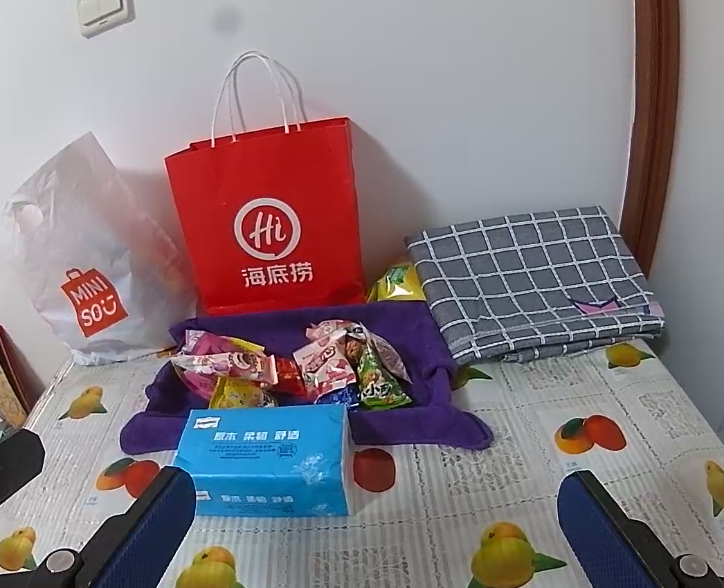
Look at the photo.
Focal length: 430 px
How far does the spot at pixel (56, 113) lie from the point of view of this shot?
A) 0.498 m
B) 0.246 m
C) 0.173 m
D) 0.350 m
A
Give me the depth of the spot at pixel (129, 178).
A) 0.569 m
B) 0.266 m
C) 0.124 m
A
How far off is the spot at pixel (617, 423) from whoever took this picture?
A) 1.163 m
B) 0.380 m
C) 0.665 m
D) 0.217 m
B
